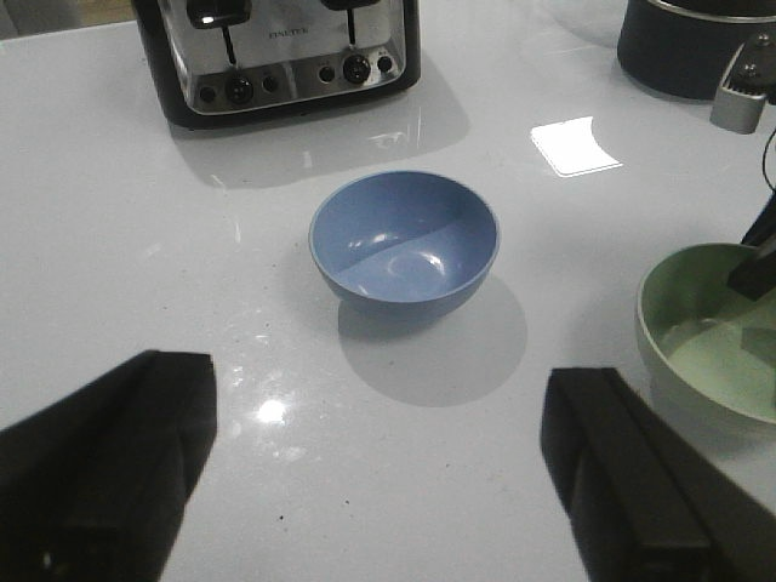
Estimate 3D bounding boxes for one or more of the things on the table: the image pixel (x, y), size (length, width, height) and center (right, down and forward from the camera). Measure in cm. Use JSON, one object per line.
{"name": "blue bowl", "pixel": [404, 245], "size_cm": [13.5, 13.1, 5.5], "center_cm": [1.1, -2.7, 44.1]}

